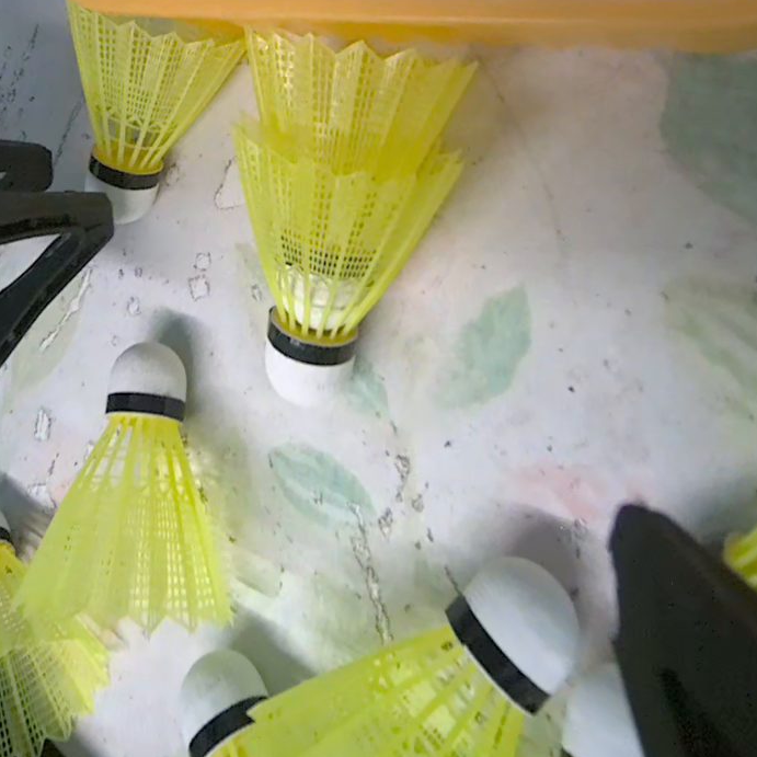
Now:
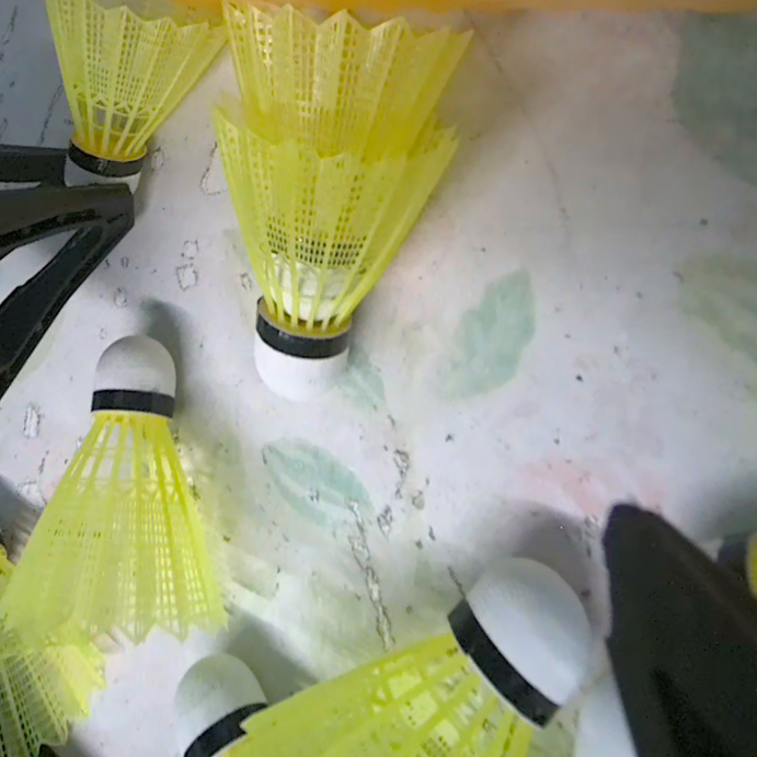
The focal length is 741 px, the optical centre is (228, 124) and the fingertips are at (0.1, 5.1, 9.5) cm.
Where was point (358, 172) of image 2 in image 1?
[370, 190]
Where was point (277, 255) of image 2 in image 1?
[291, 267]
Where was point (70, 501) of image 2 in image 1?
[83, 500]
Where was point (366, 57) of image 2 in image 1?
[380, 84]
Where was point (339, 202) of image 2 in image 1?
[351, 217]
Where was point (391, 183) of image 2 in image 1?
[400, 201]
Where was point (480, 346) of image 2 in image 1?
[478, 358]
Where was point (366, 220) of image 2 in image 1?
[376, 235]
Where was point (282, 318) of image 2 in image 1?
[293, 327]
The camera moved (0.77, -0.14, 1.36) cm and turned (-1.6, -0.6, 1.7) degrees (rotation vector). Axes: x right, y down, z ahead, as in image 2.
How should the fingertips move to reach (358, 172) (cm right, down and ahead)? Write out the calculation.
Match in image 1: (370, 190)
Lens distortion: small
Corrected for the turn = (370, 190) rotated by (1.6, 0.6, -1.7) degrees = (379, 165)
Disparity in x = 379 - 358 = 21 px
Pixels from centre = 379 - 228 = 151 px
Depth = (focal length × move right - pixels from centre × move ahead) / disparity = (741 × 0.77 - 151 × 1.36) / 21 = (570.57 - 205.36) / 21 = 365.21 / 21 = 17.4 cm
Right of the camera = (x - centre x) × depth / focal length = (358 - 228) × 17.4 / 741 = 3.1 cm
Down from the camera = (y - centre y) × depth / focal length = (172 - 124) × 17.4 / 741 = 1.1 cm
Offset = (right, down, depth) - fingertips = (3.1, 1.1, 17.4) - (0.1, 5.1, 9.5) = (3.0, -4.0, 7.9) cm
Between the fingers? no
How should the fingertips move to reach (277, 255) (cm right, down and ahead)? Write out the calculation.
Match in image 1: (291, 267)
Lens distortion: small
Corrected for the turn = (291, 267) rotated by (1.6, 0.6, -1.7) degrees = (302, 244)
Disparity in x = 302 - 277 = 25 px
Pixels from centre = 302 - 228 = 74 px
Depth = (focal length × move right - pixels from centre × move ahead) / disparity = (741 × 0.77 - 74 × 1.36) / 25 = (570.57 - 100.64) / 25 = 469.93 / 25 = 18.8 cm
Right of the camera ≈ 1.2 cm
Down from the camera ≈ 3.1 cm
Offset = (right, down, depth) - fingertips = (1.2, 3.1, 18.8) - (0.1, 5.1, 9.5) = (1.1, -2.0, 9.3) cm
Between the fingers? no
